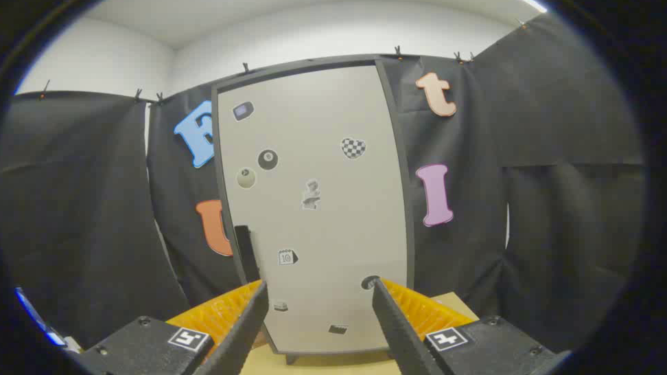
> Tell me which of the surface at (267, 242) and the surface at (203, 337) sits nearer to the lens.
The surface at (203, 337) is nearer.
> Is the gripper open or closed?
Open
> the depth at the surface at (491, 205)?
96.6 centimeters from the camera.
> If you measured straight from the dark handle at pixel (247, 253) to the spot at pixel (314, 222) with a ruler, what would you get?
approx 15.4 centimeters
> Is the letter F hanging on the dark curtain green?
No, it's blue.
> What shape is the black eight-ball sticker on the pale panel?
Round
